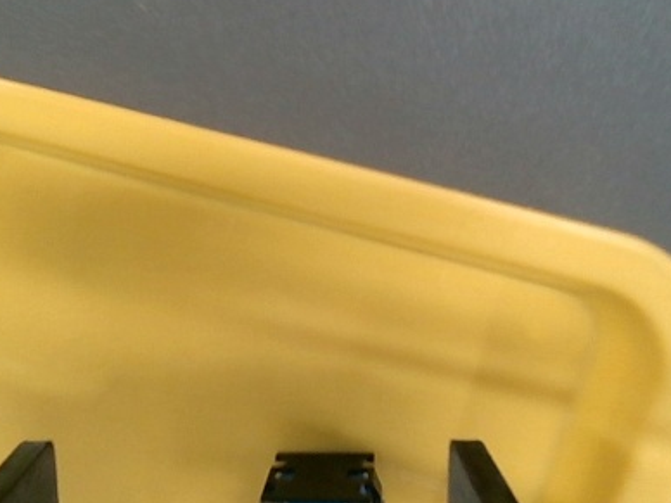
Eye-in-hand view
Input: Next, the distance between the surface at <611, 6> and the surface at <26, 149>. I need it in millimetres.
Output: 179
Input: I need the depth offset of the surface at <573, 453> relative to the surface at <4, 109>, please. I need it in millimetres.
Output: 30
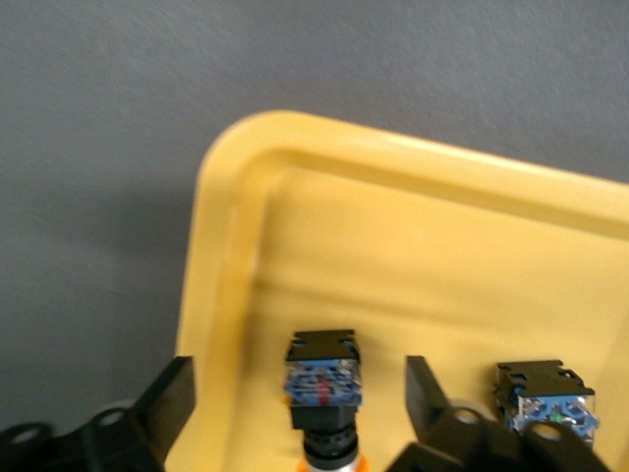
Input: Next, the distance between the yellow-capped button at pixel <323, 389> and the surface at <103, 104>. I need it in millimetres.
Output: 173
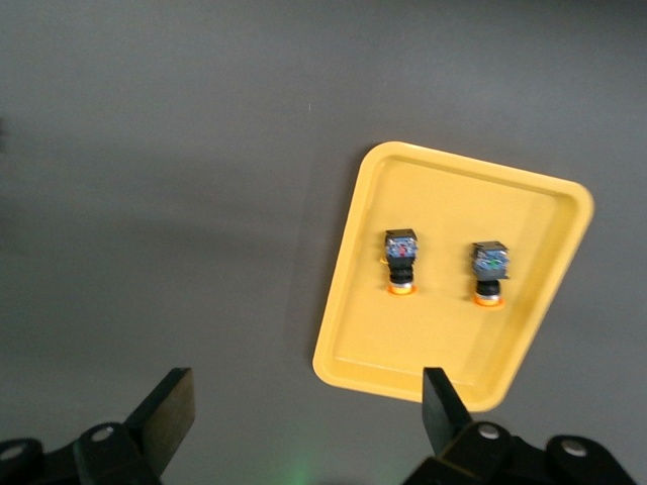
Input: Next, the distance between the tray at pixel <444, 344> and the surface at <239, 45>. I need it in millimetres.
Output: 449
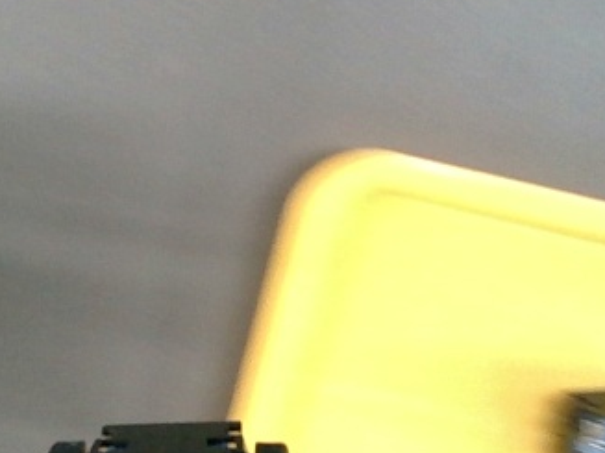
Input: Next, the distance between the surface at <552, 165> and the yellow tray at pixel <437, 315>. I need it in millimetres.
Output: 86
